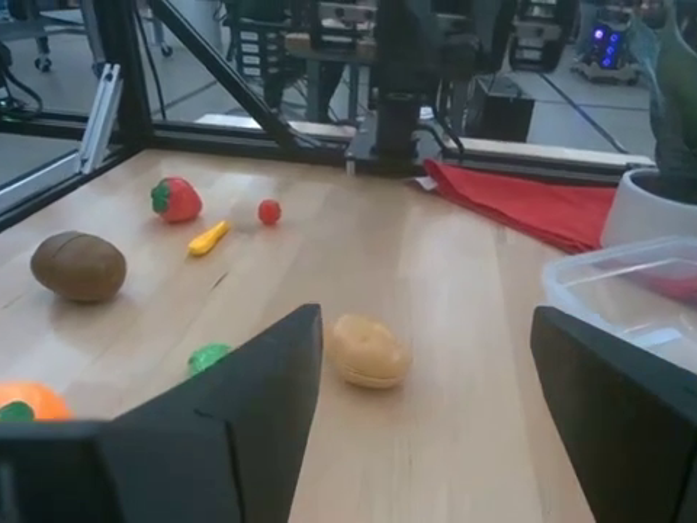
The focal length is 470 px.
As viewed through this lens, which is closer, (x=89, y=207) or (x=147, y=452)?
(x=147, y=452)

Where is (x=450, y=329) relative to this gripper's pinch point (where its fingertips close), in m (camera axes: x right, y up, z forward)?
(0.062, -0.034, 0.249)

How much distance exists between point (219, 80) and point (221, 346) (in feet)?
1.389

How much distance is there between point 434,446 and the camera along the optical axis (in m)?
0.268

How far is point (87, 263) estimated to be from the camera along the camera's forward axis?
1.168ft

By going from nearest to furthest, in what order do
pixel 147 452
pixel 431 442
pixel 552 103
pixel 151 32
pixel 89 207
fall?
pixel 147 452 → pixel 431 442 → pixel 89 207 → pixel 151 32 → pixel 552 103

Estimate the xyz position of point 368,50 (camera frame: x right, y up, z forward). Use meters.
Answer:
(0.015, 0.156, 0.344)

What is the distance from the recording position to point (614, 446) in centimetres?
7.2

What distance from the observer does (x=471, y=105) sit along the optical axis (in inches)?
91.39

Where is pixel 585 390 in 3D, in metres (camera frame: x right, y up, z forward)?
(0.042, -0.023, 0.080)

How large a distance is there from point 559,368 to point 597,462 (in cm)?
1.8

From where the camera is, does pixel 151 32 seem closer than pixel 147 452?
No

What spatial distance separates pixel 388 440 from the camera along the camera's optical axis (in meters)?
0.272

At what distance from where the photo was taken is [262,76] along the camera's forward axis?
1975 millimetres

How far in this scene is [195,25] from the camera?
586mm

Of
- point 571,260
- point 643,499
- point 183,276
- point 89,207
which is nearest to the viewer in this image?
point 643,499

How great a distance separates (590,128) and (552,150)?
11.441 ft

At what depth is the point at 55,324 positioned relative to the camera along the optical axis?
35.1 cm

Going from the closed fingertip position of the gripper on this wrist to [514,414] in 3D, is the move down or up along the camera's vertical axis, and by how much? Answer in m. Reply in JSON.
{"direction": "down", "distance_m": 0.079}

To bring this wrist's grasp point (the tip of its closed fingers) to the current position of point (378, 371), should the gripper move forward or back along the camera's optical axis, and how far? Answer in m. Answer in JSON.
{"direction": "forward", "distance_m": 0.182}

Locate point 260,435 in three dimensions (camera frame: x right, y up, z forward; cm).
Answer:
(-1.3, -2.6, 7.2)

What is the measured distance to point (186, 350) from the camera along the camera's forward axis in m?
0.332

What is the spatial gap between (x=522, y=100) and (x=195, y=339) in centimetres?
226.4

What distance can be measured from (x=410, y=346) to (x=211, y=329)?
0.481 ft

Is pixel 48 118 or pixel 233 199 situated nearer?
pixel 233 199

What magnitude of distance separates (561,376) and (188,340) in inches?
11.71

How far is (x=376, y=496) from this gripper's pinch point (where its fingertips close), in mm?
170
